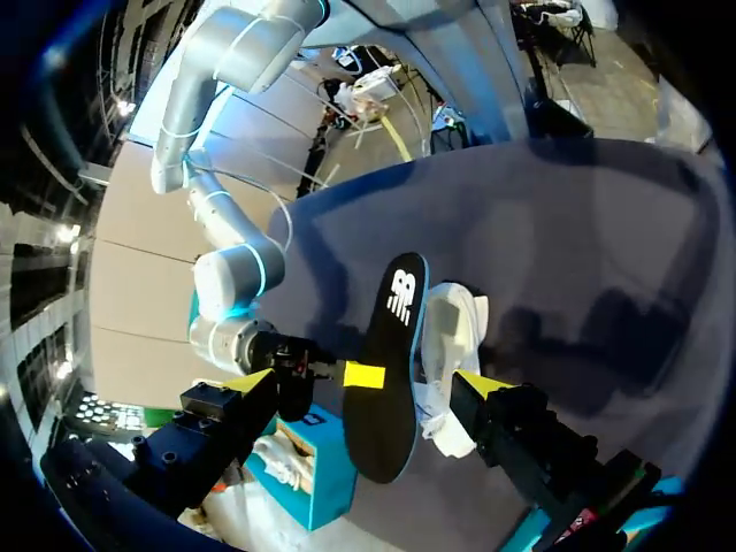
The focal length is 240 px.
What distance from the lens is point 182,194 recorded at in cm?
145.7

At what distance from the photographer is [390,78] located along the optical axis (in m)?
1.654

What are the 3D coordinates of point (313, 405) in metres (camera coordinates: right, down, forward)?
(-0.139, 0.328, 0.577)

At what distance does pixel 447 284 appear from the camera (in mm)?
339

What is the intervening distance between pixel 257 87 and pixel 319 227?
0.497 meters

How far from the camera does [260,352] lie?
28.3 cm

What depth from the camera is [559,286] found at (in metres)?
0.297

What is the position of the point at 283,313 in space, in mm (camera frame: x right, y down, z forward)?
(-270, 104, 763)

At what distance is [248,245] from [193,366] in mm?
2198

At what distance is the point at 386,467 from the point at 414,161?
599 millimetres

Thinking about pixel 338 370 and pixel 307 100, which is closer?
pixel 338 370

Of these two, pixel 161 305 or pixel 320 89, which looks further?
pixel 320 89

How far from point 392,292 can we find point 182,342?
90.00 inches

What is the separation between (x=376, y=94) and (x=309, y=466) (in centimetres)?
260.5

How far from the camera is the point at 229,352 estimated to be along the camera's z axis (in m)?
0.299

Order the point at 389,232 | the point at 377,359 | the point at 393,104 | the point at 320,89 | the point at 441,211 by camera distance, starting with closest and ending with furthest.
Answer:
the point at 377,359
the point at 441,211
the point at 389,232
the point at 393,104
the point at 320,89

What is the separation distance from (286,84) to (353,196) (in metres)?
2.418

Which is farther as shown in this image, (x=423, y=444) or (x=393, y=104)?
(x=393, y=104)

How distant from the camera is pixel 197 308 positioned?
53.84 inches

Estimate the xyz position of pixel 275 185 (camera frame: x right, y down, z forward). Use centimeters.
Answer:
(-85.7, -91.1, 206.8)

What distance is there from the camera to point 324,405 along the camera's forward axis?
566 mm

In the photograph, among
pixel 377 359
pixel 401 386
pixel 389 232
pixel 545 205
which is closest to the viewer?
pixel 401 386

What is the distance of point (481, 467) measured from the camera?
30.2cm
